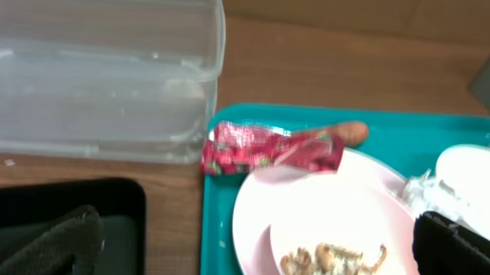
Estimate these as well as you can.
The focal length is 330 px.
How far must you still advance to be level with the white plate at x=263, y=186?
Options: 16.9 centimeters | 32.7 centimeters
16.9 centimeters
does the gripper's pointing line pass within 4.2 centimeters of the red crinkled wrapper
Options: No | Yes
No
What's the camera's distance to the red crinkled wrapper?
Options: 8.2 centimeters | 30.5 centimeters | 12.7 centimeters | 19.7 centimeters
30.5 centimeters
How far do I shift left or right to line up with the white plate at x=263, y=186?
right 0.5 centimeters
